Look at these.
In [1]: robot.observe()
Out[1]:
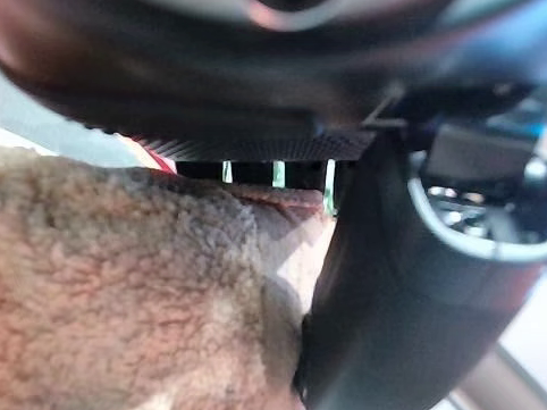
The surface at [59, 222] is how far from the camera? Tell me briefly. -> I'd estimate 6.2 centimeters.
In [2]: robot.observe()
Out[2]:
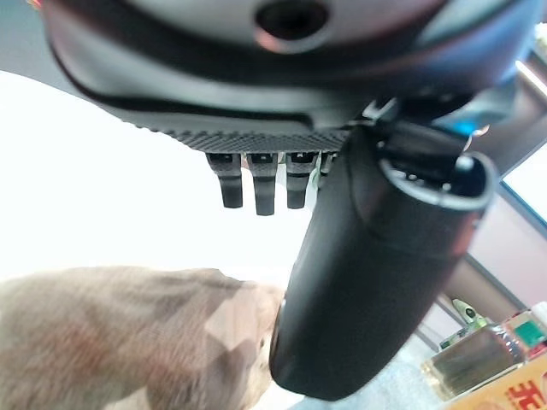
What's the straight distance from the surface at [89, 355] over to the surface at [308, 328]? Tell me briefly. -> My estimate is 10.2 centimeters.
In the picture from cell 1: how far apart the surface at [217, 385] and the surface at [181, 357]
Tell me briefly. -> roughly 1.2 centimeters
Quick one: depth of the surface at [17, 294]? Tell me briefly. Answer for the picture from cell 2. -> Around 11.4 centimeters.
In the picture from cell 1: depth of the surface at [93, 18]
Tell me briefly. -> Somewhere near 4.9 centimeters.
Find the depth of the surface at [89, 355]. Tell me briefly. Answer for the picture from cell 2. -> The depth is 11.1 centimeters.
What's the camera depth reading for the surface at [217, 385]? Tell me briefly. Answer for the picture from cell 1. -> Looks like 7.3 centimeters.
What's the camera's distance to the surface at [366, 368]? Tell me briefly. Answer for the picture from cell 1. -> Around 7.1 centimeters.
